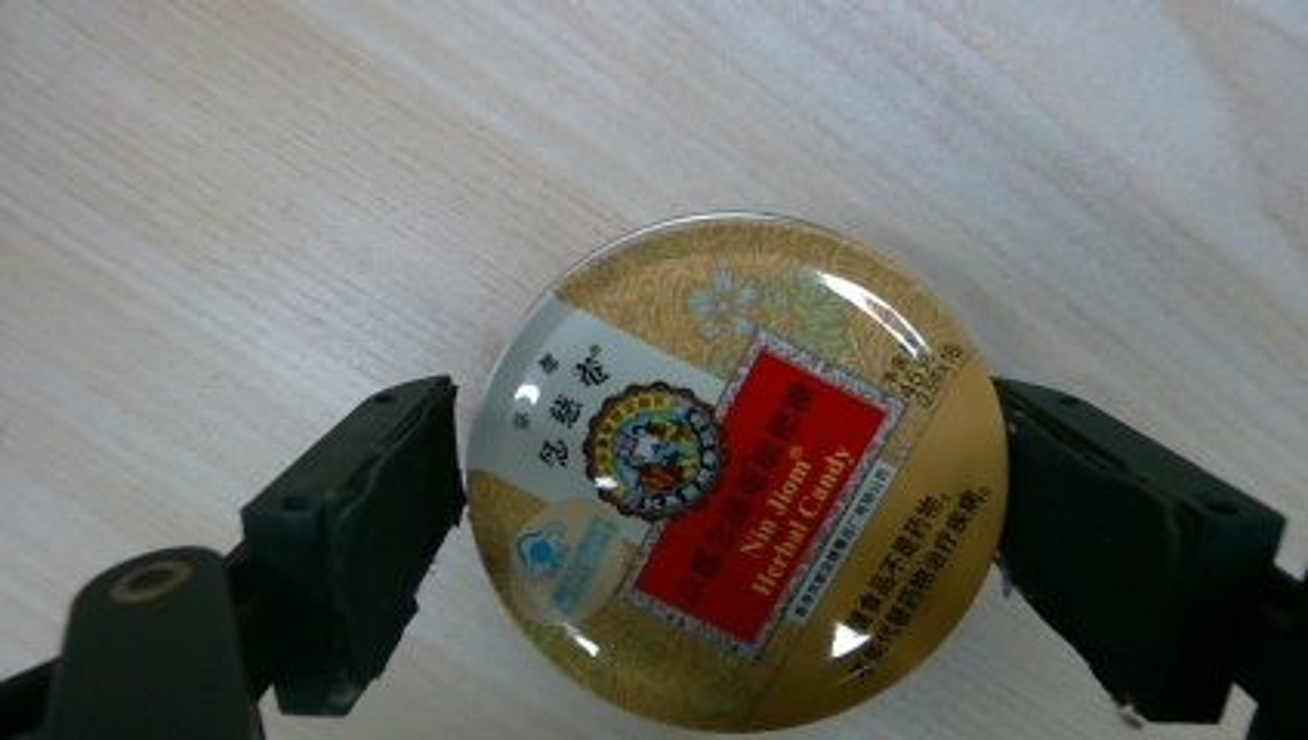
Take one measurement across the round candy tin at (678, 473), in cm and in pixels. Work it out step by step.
Real size ≈ 5.9 cm
Edge pixels: (470, 473), (1004, 473)
Size in pixels = 1004 − 470 = 534 px
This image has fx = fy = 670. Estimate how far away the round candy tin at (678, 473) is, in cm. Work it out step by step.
Distance = focal length × real size ÷ size in pixels = 670 × 5.9 ÷ 534 = 7.4 cm
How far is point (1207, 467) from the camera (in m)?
0.106
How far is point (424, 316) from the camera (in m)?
0.108
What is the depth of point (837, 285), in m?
0.069
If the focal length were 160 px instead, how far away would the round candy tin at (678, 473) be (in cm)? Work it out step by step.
Distance = focal length × real size ÷ size in pixels = 160 × 5.9 ÷ 534 = 1.8 cm
